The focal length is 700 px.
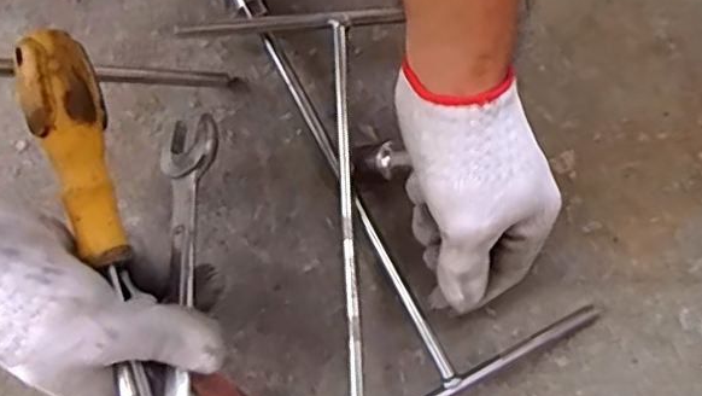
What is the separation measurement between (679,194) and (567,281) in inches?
3.59

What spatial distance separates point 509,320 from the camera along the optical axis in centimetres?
41.8

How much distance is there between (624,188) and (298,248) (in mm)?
206

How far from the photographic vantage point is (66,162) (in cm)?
33.5

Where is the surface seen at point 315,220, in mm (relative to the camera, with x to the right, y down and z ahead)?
(-22, 14, 435)

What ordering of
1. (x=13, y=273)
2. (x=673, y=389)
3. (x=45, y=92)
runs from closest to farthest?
(x=13, y=273) < (x=45, y=92) < (x=673, y=389)

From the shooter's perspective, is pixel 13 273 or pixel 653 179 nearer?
pixel 13 273

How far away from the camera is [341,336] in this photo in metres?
0.418

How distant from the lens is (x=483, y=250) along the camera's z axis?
1.165 feet

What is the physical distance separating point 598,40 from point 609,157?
0.263 ft

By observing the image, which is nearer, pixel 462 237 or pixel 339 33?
pixel 462 237

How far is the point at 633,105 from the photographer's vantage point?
0.448 metres

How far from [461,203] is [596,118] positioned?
0.163m

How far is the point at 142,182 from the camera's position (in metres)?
0.441

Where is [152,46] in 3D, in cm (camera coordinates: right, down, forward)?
(-12.9, -9.8, 46.7)

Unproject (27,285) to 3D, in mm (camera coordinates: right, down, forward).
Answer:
(-132, 36, 292)

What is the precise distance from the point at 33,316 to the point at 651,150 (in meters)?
0.363

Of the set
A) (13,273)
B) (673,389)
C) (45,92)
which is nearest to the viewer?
(13,273)

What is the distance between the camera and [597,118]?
445mm

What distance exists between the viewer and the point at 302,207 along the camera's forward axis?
1.438 ft

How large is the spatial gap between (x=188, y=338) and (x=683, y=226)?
0.302 m

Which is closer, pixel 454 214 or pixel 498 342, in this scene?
pixel 454 214

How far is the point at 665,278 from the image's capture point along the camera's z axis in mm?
422
